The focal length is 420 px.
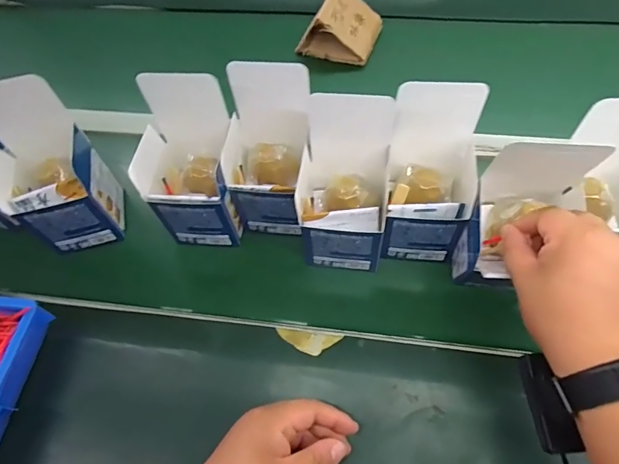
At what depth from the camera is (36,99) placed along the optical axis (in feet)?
1.421

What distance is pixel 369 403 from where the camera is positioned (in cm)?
40.6

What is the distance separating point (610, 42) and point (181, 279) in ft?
2.564

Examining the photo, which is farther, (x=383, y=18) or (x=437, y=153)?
(x=383, y=18)

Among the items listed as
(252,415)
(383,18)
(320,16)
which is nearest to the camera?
(252,415)

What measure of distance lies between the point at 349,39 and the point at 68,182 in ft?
1.434

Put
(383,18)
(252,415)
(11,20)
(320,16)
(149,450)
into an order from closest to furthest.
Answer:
(252,415), (149,450), (320,16), (383,18), (11,20)

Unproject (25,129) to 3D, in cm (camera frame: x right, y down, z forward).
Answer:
(-30.5, -11.0, 45.4)

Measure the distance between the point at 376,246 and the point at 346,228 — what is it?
42 millimetres

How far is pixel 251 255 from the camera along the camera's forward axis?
1.713 ft

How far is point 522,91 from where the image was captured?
2.530 ft

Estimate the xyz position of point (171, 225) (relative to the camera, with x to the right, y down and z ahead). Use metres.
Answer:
(-0.157, -0.008, 0.479)

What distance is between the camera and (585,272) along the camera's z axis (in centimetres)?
27.3

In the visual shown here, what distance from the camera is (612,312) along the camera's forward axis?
266 mm

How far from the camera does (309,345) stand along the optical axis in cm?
43.8

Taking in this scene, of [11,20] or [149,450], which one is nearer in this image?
[149,450]

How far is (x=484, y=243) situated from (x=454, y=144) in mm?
102

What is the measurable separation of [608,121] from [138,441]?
1.727 feet

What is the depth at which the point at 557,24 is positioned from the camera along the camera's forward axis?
2.277 feet

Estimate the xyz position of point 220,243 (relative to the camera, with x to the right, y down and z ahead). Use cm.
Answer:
(-10.5, 1.4, 50.0)

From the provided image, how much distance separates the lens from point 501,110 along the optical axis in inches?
31.62

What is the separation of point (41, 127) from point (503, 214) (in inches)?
19.42

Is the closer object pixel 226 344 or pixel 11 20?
pixel 226 344
